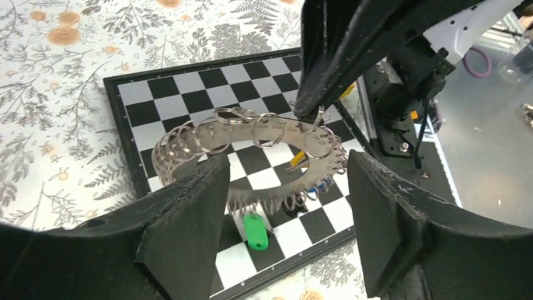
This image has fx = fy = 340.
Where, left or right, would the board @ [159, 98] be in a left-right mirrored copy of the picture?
right
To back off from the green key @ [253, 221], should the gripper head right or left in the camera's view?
right
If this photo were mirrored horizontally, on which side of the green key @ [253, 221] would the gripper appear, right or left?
left
